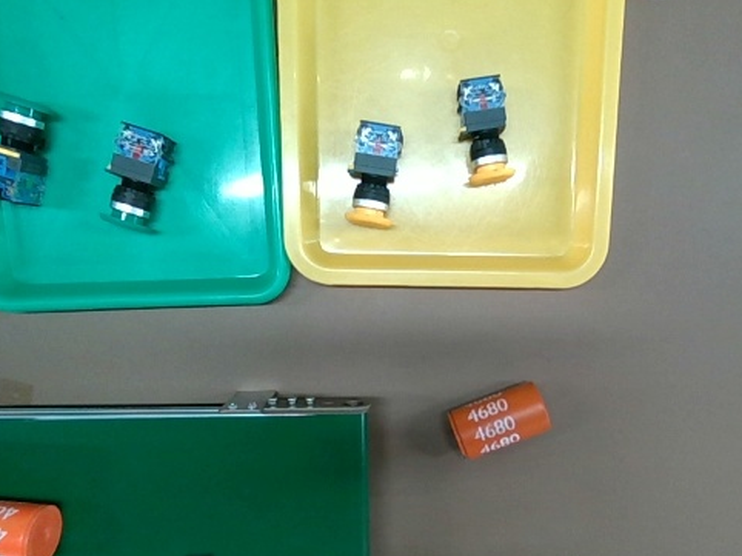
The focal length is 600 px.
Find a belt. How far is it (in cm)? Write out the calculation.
Location: (156, 502)
Edges: (4, 499), (370, 491)
Apparent size = √((370 − 4)² + (499 − 491)²) = 366 px
Actual size ≈ 28.2 cm
Distance = focal length × actual size / apparent size = 600 × 28.2 / 366 = 46.2 cm
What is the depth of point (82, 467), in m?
0.454
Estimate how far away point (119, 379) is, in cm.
51.3
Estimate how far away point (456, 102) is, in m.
0.489
